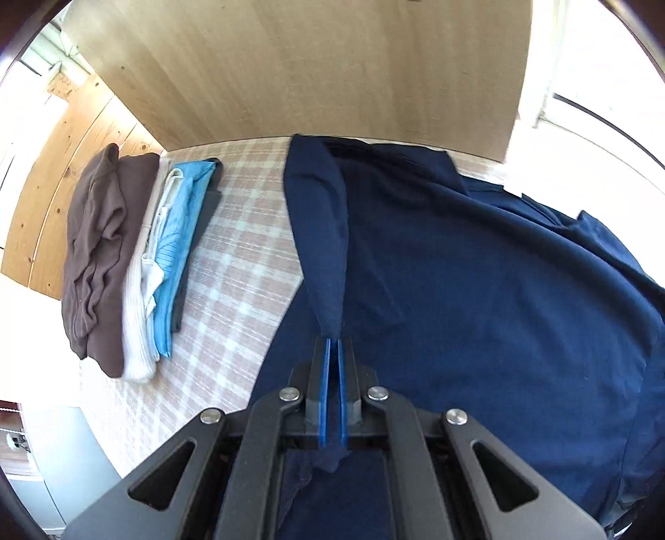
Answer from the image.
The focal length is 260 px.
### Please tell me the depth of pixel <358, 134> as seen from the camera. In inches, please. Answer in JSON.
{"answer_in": 9.6}

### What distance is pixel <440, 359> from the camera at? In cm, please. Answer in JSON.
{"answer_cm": 17.5}

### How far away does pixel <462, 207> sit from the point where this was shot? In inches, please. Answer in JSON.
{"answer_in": 7.5}

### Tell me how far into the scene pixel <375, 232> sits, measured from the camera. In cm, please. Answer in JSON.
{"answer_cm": 21.5}

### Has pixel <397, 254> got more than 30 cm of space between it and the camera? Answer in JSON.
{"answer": false}

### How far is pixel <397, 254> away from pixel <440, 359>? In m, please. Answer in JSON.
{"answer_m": 0.091}

